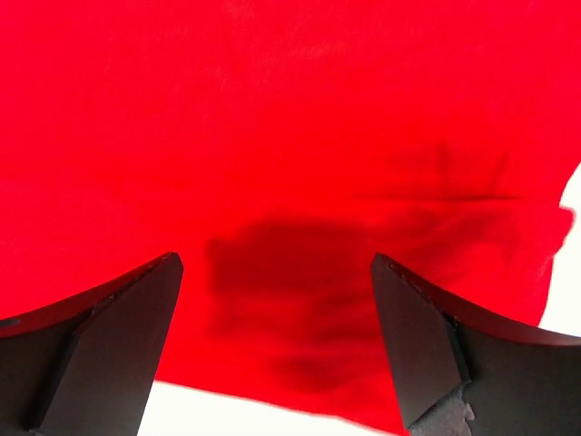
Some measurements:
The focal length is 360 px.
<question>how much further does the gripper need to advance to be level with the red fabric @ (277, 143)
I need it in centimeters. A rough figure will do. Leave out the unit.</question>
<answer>4</answer>
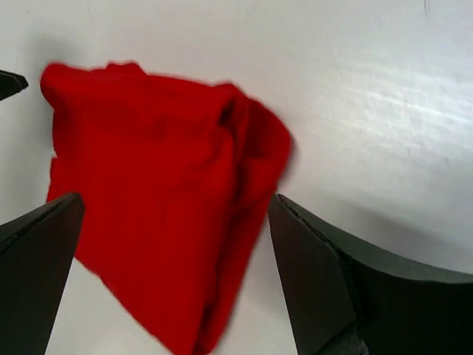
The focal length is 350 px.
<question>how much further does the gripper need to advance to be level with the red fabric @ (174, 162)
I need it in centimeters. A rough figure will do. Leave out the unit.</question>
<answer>9</answer>
